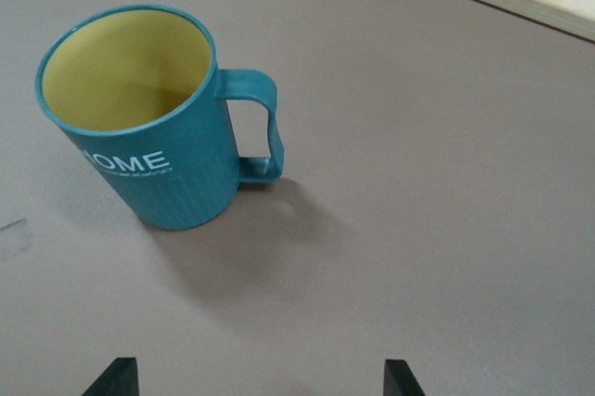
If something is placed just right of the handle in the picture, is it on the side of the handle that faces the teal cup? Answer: No.
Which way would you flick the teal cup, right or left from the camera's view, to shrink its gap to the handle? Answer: Right.
